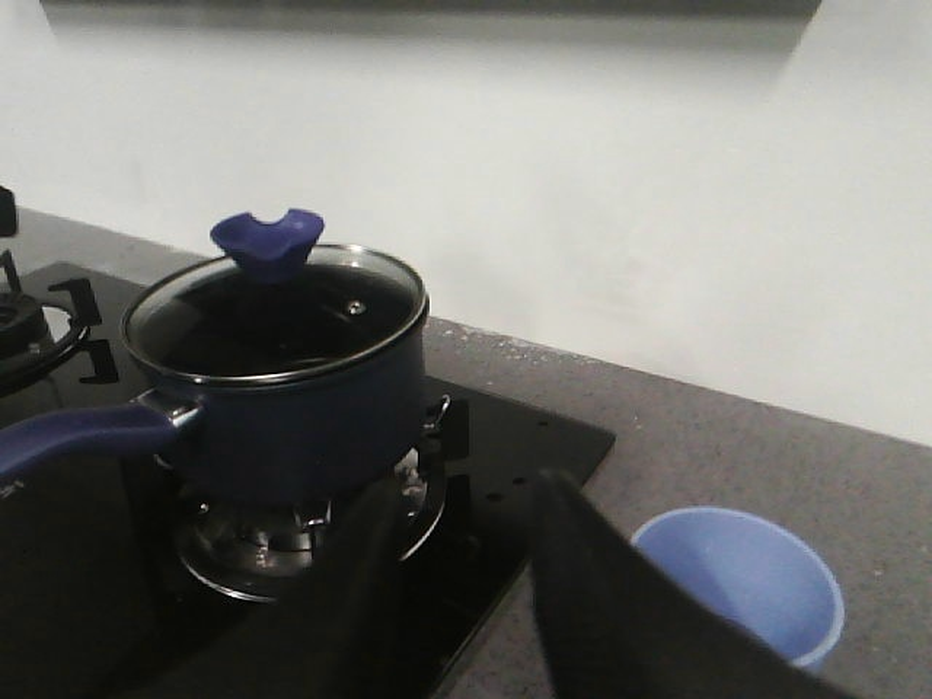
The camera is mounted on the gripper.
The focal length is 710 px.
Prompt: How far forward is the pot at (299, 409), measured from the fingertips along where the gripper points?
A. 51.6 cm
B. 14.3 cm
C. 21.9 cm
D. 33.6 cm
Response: C

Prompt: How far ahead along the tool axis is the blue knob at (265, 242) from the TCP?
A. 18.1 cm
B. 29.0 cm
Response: B

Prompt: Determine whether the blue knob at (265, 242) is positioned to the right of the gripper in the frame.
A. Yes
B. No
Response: B

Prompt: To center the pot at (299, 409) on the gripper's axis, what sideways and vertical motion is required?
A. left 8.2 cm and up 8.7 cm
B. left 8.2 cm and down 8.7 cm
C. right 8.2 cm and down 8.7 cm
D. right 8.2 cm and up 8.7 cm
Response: B

